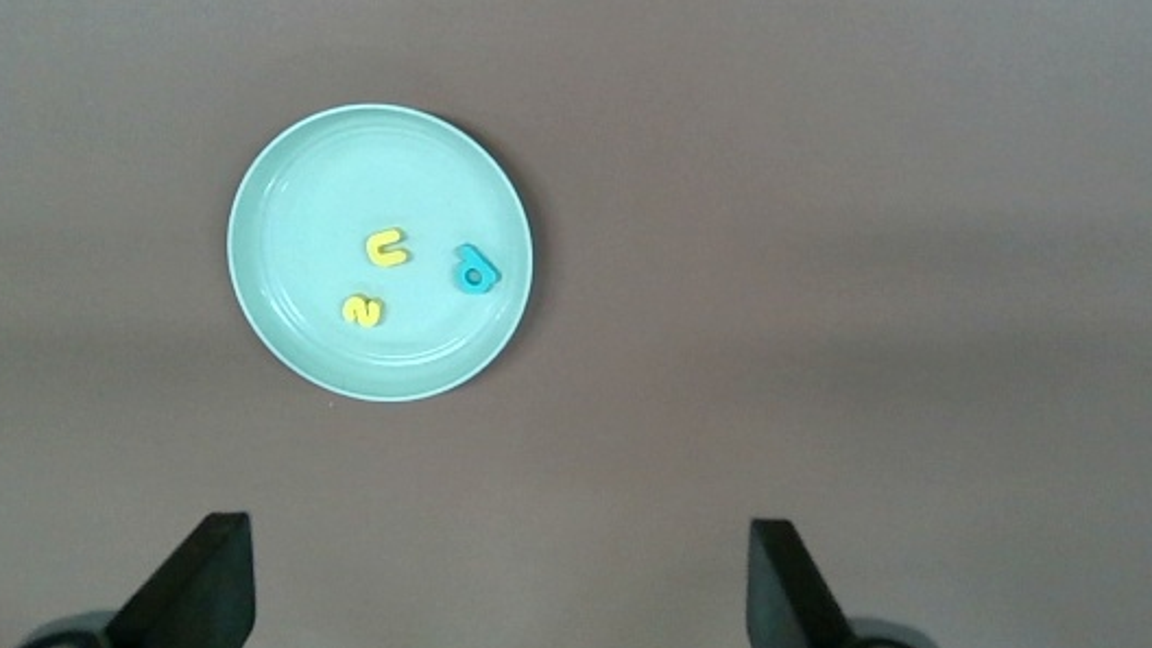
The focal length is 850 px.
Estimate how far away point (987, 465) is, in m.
0.593
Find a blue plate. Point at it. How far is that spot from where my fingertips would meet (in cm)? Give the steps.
Where the fingertips would meet: pixel (508, 537), depth ≈ 16.4 cm
Blue plate: pixel (363, 171), depth ≈ 55.4 cm
Forward = object depth - fingertip depth = 55.4 - 16.4 = 39.0 cm
Right of the fingertips ≈ -12.1 cm
Down from the fingertips ≈ -9.8 cm
Distance = √(forward² + right² + down²) = √(39.0² + (-12.1)² + (-9.8)²) = 42.0 cm
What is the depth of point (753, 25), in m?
0.530
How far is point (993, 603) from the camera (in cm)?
61.7
